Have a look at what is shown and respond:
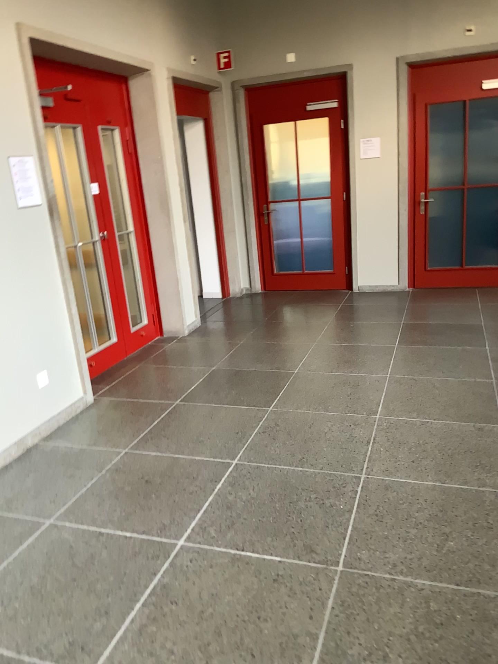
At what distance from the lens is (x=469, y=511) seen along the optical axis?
2.43 meters

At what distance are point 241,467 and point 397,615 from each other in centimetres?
120

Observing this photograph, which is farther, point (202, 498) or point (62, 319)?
point (62, 319)

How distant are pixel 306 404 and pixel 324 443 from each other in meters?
0.55

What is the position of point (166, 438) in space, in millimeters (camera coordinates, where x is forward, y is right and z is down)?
(3350, -510, 658)

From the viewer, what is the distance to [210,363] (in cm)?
454

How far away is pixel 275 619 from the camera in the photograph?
6.38 ft

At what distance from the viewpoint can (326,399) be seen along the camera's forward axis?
146 inches

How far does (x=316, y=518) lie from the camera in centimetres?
247

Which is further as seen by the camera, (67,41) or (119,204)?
(119,204)

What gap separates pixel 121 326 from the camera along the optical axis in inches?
190

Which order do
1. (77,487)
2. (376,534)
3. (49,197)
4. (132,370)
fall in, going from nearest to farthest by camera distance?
(376,534), (77,487), (49,197), (132,370)

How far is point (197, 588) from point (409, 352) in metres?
2.85

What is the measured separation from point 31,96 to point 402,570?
10.7 feet

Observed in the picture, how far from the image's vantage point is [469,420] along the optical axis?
3238 mm

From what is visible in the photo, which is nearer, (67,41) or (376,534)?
(376,534)

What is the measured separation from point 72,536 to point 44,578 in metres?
0.25

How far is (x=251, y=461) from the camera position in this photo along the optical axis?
3.00 metres

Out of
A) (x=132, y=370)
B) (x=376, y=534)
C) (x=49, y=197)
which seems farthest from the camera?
(x=132, y=370)

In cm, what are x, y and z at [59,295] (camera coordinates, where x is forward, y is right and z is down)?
(368, -127, -23)

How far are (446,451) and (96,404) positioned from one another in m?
2.37

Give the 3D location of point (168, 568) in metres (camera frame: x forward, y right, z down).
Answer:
(2.24, -0.33, 0.97)

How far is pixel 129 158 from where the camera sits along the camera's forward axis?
4.93 m
